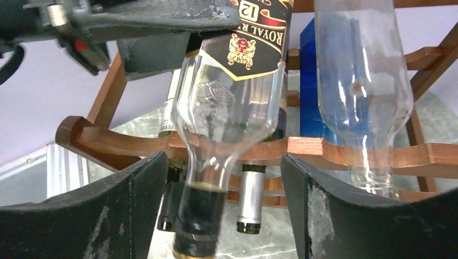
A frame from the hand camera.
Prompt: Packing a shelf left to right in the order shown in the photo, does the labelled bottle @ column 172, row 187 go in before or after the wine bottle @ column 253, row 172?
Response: before

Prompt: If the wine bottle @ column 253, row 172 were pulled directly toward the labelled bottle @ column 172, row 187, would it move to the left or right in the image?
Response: left

